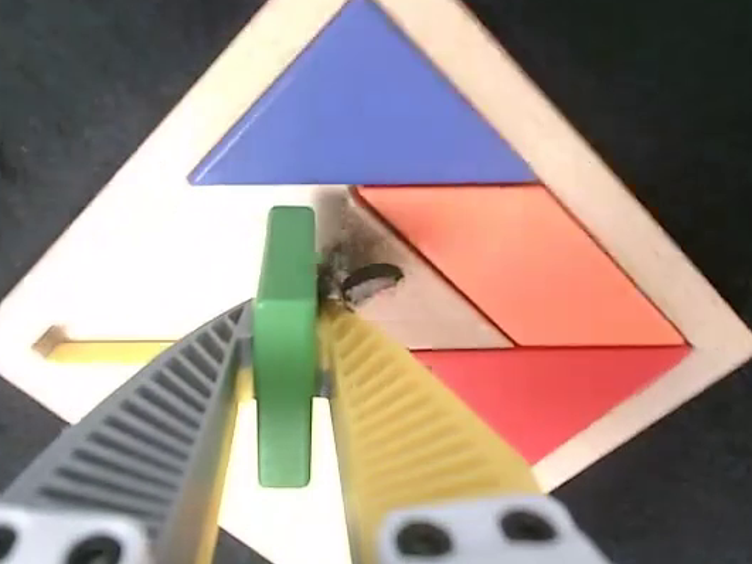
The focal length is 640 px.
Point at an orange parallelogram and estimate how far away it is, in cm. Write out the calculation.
Location: (503, 265)
Opposite edges: (480, 309), (569, 214)
Span in the image = √((569 - 480)² + (309 - 214)²) = 130 px
Real span ≈ 2.6 cm
Distance = focal length · real span / span in the image = 640 · 2.6 / 130 = 12.8 cm
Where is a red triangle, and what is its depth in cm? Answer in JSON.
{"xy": [545, 386], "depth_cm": 14.1}
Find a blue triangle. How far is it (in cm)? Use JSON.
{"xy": [361, 109], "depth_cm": 11.9}
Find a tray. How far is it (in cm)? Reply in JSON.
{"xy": [121, 301], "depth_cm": 13.7}
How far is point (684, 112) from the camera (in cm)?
12.0
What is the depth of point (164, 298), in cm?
13.6
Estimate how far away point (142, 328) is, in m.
0.139
